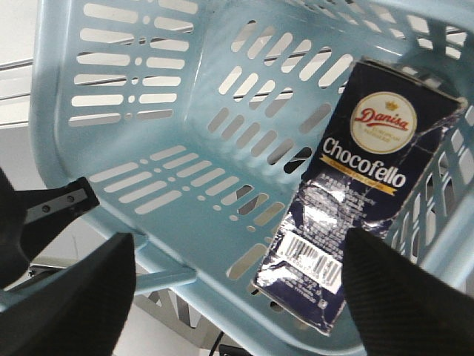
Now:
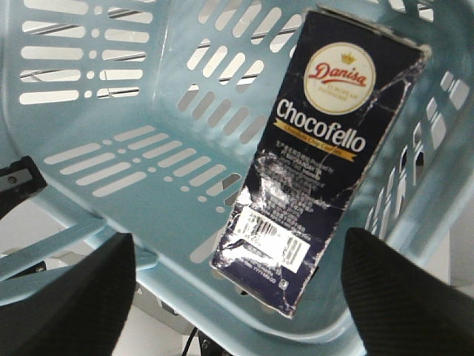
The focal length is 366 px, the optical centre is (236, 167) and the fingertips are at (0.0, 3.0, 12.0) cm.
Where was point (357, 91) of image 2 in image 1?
[399, 134]
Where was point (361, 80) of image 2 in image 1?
[403, 125]
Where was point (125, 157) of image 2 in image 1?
[161, 176]
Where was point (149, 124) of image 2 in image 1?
[181, 144]
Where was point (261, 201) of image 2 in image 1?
[304, 227]
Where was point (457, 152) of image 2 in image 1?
out of view
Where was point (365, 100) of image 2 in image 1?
[406, 142]
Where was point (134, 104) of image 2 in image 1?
[167, 125]
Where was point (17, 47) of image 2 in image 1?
[71, 75]
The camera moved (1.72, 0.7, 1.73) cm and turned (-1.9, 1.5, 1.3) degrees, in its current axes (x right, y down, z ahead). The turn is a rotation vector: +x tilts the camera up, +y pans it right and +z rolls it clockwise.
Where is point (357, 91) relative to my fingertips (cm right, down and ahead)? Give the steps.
Match in image 1: (399, 134)
Lens distortion: small
With the camera's turn undone = (399, 134) rotated by (1.9, -1.5, -1.3) degrees = (387, 119)
Parallax in x = 387 - 357 = 30 px
Pixels from centre = 387 - 236 = 151 px
Depth = (focal length * move right - pixels from centre * move ahead) / parallax = (366 * 1.72 - 151 * 1.73) / 30 = (629.52 - 261.23) / 30 = 368.29 / 30 = 12.3 cm
Right of the camera = (x - centre x) * depth / focal length = (357 - 236) * 12.3 / 366 = 4.1 cm
Down from the camera = (y - centre y) * depth / focal length = (91 - 167) * 12.3 / 366 = -2.6 cm
Offset = (right, down, depth) - fingertips = (4.1, -2.6, 12.3) - (0.0, 3.0, 12.0) = (4.1, -5.6, 0.3) cm
Between the fingers? no
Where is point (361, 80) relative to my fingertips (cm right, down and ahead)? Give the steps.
Match in image 1: (403, 125)
Lens distortion: small
With the camera's turn undone = (403, 125) rotated by (1.9, -1.5, -1.3) degrees = (391, 110)
Parallax in x = 391 - 361 = 30 px
Pixels from centre = 391 - 236 = 155 px
Depth = (focal length * move right - pixels from centre * move ahead) / parallax = (366 * 1.72 - 155 * 1.73) / 30 = (629.52 - 268.15) / 30 = 361.37 / 30 = 12.0 cm
Right of the camera = (x - centre x) * depth / focal length = (361 - 236) * 12.0 / 366 = 4.1 cm
Down from the camera = (y - centre y) * depth / focal length = (80 - 167) * 12.0 / 366 = -2.9 cm
Offset = (right, down, depth) - fingertips = (4.1, -2.9, 12.0) - (0.0, 3.0, 12.0) = (4.1, -5.9, 0.0) cm
Between the fingers? no
